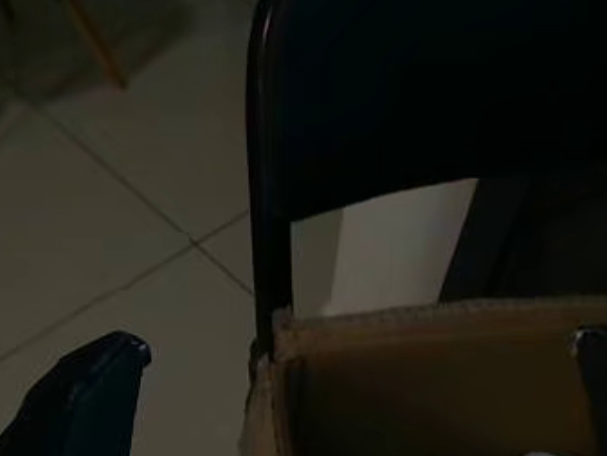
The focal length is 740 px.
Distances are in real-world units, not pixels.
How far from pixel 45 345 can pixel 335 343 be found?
0.729 meters

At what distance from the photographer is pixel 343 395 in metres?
0.326

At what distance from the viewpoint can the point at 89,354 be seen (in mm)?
94

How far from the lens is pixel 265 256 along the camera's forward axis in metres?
0.367

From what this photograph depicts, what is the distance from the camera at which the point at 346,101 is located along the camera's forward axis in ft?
1.236

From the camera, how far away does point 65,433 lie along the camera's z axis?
0.078 meters

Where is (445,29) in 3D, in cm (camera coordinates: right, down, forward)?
(7.2, -10.0, 37.5)

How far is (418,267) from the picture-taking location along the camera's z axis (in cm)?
75.6

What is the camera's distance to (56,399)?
8.2 cm

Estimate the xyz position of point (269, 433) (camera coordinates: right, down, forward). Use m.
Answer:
(-0.013, 0.077, 0.269)

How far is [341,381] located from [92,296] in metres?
0.748

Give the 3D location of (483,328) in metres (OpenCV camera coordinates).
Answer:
(0.079, 0.044, 0.318)

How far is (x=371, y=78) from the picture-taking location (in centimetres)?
37.5

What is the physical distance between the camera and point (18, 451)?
0.075m
